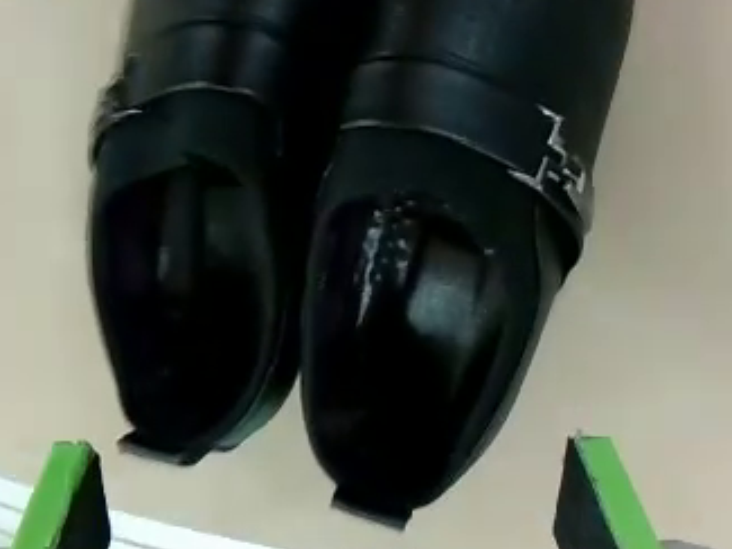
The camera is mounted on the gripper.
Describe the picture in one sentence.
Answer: A pair of glossy footwear with buckled straps lies on a plain pale surface, with two gripper fingertips showing at the bottom.
Going by depth from the camera, is the point at (x=555, y=415) the nearer one relative to the strapped dress shoes at (x=350, y=131)?
Answer: no
From the small silvery metal buckle at (x=564, y=160), how far is the strapped dress shoes at (x=350, y=131)? Report lengths in millimeters.
Answer: 59
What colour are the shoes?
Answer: The shoes are black.
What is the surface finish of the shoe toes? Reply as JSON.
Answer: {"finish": "shiny"}
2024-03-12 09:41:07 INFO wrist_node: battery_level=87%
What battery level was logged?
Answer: 87%
What's the camera's distance to the point at (x=510, y=136)? Report lengths in millimeters.
Answer: 206
